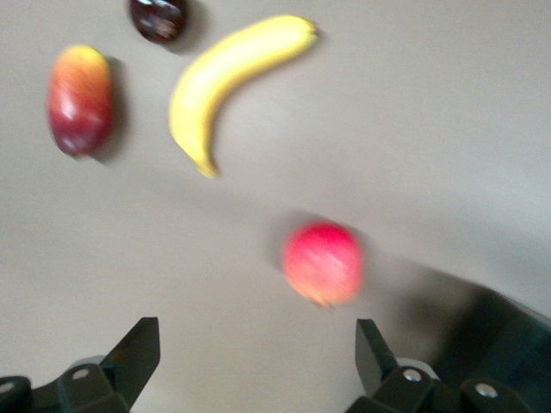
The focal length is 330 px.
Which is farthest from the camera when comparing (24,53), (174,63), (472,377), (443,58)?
(24,53)

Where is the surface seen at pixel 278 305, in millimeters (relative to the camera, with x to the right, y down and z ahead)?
(0, 112, 394)

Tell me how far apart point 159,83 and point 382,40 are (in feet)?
0.81

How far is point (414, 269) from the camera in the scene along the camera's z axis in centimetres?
35.5

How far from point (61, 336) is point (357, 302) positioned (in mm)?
416

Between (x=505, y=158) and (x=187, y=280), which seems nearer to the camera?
(x=505, y=158)

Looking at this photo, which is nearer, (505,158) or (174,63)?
(505,158)

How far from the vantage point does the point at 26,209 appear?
1.474 feet

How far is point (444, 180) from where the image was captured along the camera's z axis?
336 mm

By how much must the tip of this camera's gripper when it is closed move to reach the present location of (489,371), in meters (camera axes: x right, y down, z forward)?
(0.176, 0.064, 0.094)

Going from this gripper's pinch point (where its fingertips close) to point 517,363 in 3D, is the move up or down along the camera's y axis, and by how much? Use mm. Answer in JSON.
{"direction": "down", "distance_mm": 54}

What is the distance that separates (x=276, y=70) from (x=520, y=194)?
0.904ft

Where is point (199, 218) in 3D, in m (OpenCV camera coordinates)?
(-0.094, 0.009, 0.398)

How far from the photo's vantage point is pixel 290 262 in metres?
0.32

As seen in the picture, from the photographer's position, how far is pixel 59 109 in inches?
13.95

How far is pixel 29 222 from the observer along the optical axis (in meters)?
0.45

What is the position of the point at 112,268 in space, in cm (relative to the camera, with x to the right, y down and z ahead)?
(-21.8, 7.7, 43.5)

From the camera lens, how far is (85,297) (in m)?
0.45

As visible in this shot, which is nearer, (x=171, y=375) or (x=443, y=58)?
(x=443, y=58)

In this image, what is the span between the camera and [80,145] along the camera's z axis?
0.37 m

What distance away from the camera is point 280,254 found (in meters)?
0.38

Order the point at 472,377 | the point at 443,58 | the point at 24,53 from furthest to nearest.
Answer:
the point at 24,53 → the point at 443,58 → the point at 472,377

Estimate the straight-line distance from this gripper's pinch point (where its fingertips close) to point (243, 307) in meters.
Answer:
0.25

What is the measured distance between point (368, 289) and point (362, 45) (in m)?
0.26

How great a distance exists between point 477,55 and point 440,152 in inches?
3.74

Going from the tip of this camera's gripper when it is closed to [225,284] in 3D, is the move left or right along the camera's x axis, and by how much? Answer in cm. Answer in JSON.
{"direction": "left", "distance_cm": 5.4}

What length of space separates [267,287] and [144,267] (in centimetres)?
16.2
